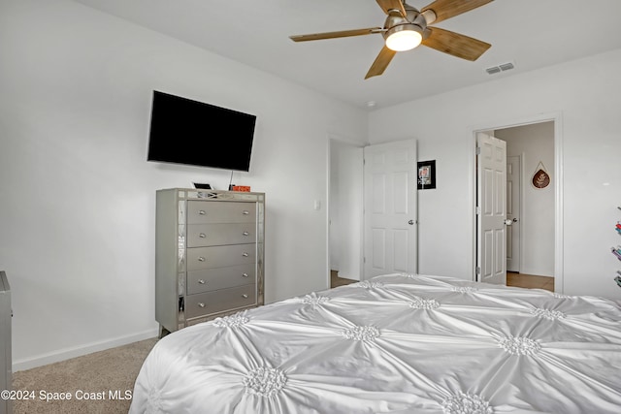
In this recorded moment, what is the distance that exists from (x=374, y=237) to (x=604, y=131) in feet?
9.24

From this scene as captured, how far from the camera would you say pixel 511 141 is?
19.4 feet

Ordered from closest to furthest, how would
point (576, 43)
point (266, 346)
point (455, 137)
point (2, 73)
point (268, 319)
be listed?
point (266, 346) < point (268, 319) < point (2, 73) < point (576, 43) < point (455, 137)

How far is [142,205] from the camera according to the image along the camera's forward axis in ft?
9.25

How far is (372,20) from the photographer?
271 centimetres

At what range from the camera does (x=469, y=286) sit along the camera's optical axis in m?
2.05

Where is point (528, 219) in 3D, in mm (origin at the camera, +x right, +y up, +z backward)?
(3707, -215, -5719)

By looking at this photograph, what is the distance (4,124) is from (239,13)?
1.80 metres

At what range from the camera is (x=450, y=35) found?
85.2 inches

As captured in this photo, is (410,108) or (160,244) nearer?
(160,244)

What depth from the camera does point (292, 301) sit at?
1733 millimetres

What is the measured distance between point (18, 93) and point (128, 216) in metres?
1.09

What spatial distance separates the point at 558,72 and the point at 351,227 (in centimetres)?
316

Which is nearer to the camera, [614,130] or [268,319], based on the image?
[268,319]

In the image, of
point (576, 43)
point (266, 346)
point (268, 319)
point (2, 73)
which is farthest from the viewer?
point (576, 43)

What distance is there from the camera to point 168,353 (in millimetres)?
1159

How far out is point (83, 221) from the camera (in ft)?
8.27

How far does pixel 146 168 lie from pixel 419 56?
2789 mm

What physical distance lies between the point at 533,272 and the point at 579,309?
15.6ft

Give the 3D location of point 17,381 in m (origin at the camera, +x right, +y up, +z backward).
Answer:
(-1.85, -1.11, -2.13)

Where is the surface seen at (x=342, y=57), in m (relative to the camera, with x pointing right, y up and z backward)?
(0.32, 1.50, -3.37)

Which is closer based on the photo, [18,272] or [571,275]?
[18,272]

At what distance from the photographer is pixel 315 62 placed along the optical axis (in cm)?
349
